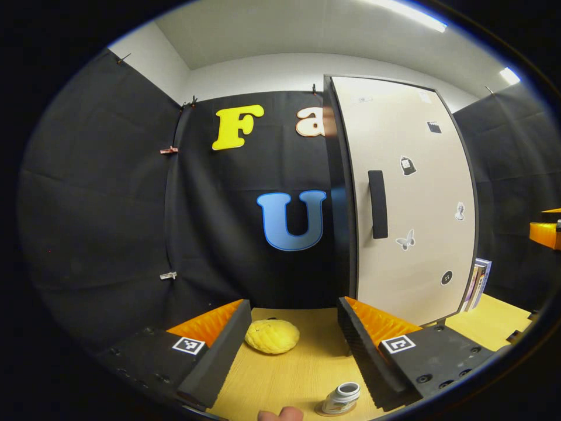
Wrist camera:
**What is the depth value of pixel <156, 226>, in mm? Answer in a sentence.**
From where the picture was taken, pixel <156, 226> is about 747 mm away.

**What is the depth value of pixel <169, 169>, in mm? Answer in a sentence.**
From where the picture was taken, pixel <169, 169> is about 854 mm away.

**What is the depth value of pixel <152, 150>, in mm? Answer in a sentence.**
From where the picture was taken, pixel <152, 150> is about 721 mm away.

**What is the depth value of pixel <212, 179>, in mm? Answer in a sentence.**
From where the picture was taken, pixel <212, 179> is about 880 mm away.

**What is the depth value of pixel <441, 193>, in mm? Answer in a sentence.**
From where the picture was taken, pixel <441, 193> is about 329 mm away.

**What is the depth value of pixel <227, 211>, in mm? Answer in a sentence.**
From where the picture was taken, pixel <227, 211> is about 867 mm away.

